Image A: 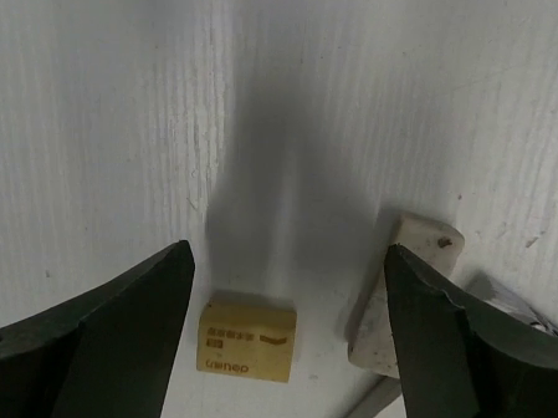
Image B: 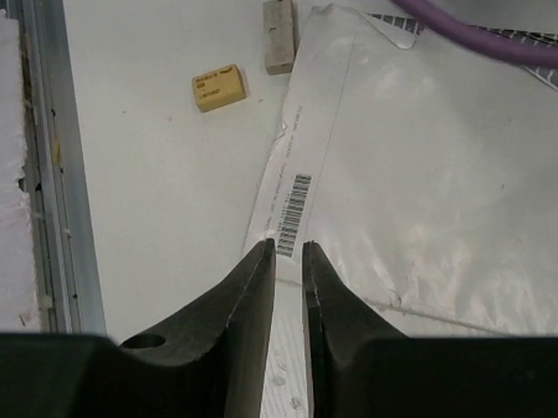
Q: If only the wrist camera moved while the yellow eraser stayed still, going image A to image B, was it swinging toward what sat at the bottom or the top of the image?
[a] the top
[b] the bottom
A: b
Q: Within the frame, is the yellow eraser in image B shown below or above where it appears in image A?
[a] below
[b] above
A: b
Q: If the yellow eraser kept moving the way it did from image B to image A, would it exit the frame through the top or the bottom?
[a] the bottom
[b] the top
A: a
